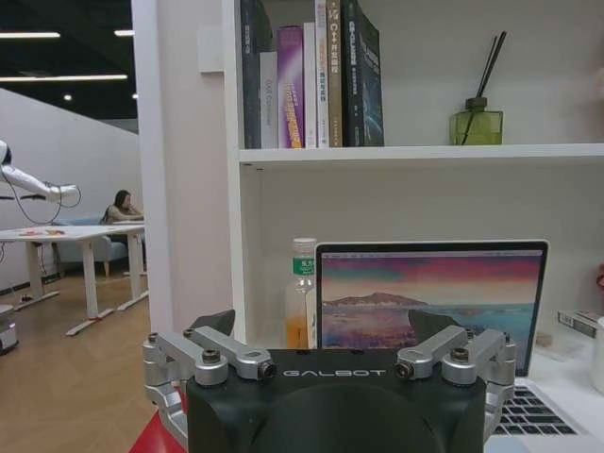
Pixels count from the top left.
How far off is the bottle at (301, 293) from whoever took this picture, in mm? Roughly 593 mm
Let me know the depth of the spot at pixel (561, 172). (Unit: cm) Roughly 78.2 cm
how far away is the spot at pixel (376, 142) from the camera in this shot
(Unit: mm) Roughly 699 mm
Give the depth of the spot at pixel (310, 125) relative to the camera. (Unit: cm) Roughly 61.2 cm
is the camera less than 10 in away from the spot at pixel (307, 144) No
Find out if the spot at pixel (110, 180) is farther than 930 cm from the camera No
